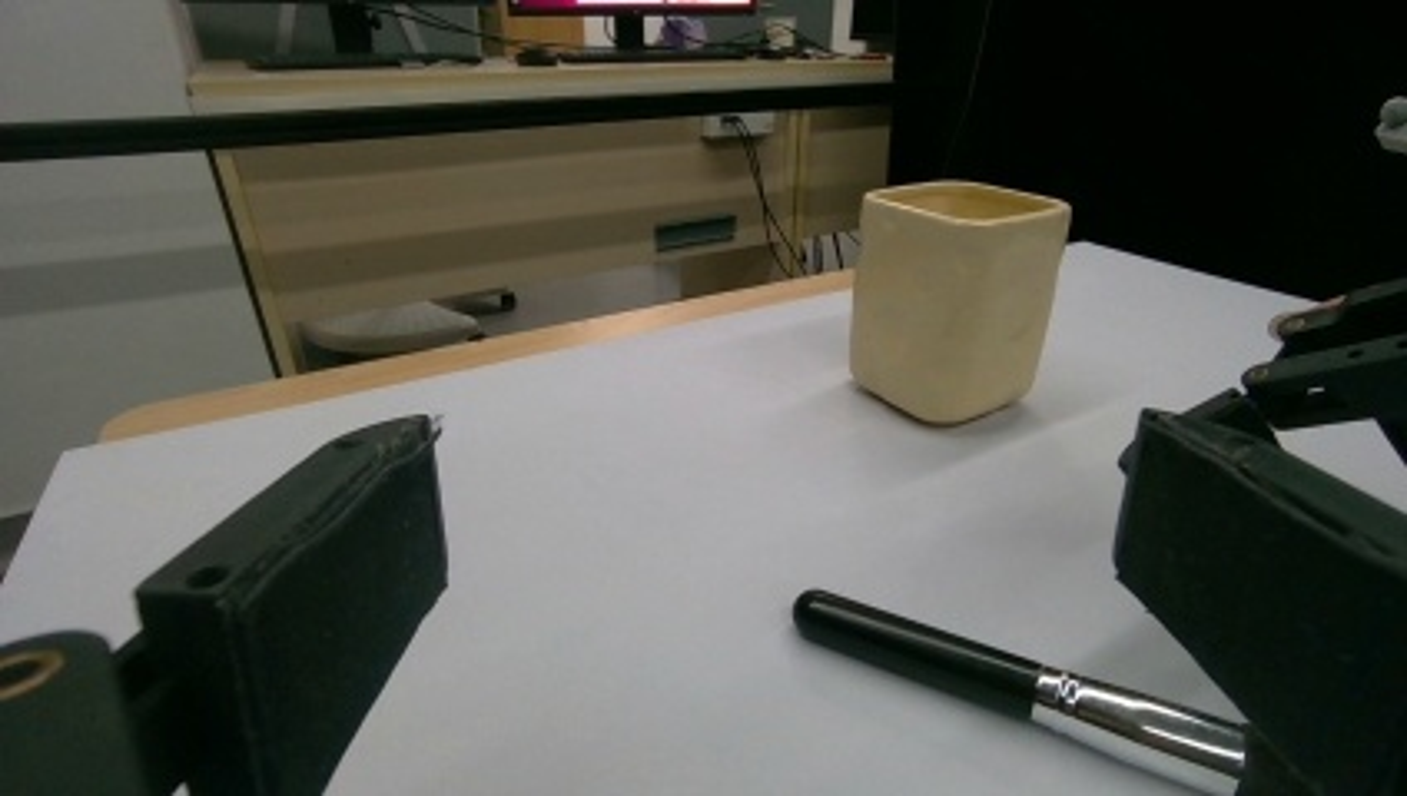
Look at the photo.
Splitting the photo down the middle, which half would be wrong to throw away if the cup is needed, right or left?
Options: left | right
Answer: right
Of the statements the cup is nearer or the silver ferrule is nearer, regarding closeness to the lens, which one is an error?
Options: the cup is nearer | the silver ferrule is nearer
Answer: the cup is nearer
